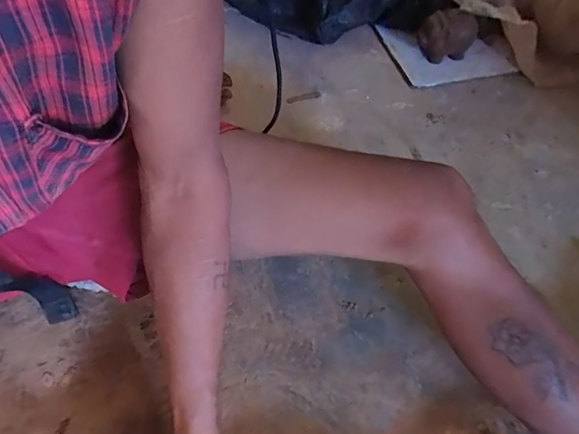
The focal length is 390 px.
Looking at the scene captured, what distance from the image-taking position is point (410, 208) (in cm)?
39.6

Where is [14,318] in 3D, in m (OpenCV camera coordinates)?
(-0.322, 0.119, 0.450)

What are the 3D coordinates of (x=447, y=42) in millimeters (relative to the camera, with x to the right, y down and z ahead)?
(291, -320, 717)

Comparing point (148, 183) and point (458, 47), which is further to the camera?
point (458, 47)

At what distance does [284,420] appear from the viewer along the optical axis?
1.367 ft

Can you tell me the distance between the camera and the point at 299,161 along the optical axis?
1.424 ft

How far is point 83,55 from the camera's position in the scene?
21.1cm

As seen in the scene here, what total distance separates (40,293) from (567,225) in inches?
27.39

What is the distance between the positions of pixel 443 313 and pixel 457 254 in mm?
65

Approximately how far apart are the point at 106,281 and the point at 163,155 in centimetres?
18.1

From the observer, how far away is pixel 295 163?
432mm

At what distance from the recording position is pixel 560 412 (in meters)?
0.348

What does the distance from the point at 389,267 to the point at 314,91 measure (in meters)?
0.351

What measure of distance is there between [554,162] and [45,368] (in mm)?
693

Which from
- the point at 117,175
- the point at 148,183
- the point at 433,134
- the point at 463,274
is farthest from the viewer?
the point at 433,134

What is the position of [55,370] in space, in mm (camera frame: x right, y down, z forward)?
(-259, 171, 427)

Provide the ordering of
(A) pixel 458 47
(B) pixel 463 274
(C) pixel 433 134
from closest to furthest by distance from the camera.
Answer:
1. (B) pixel 463 274
2. (C) pixel 433 134
3. (A) pixel 458 47

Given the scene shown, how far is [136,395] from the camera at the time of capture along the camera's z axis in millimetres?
419

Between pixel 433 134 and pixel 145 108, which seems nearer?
pixel 145 108

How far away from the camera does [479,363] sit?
37.9 cm

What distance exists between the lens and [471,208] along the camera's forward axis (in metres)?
0.390

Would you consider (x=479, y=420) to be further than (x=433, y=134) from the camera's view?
No

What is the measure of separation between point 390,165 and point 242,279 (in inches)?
9.06
